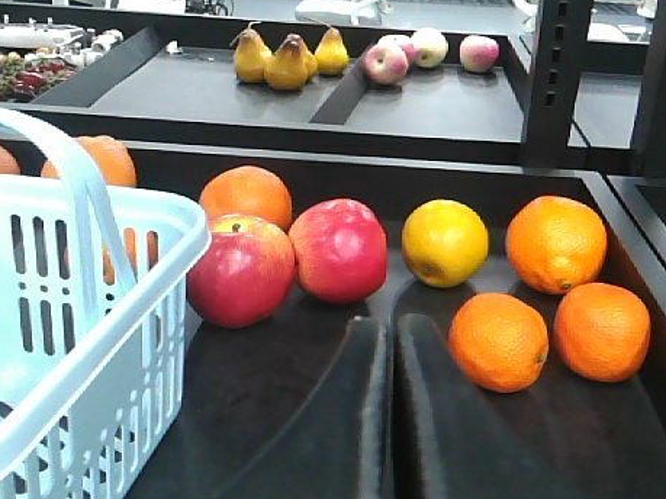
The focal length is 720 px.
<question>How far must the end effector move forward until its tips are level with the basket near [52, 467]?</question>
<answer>0.149 meters</answer>
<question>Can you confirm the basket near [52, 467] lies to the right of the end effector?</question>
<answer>no</answer>
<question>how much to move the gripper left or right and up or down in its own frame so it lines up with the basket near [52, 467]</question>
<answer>left: 0.143 meters, down: 0.151 meters</answer>
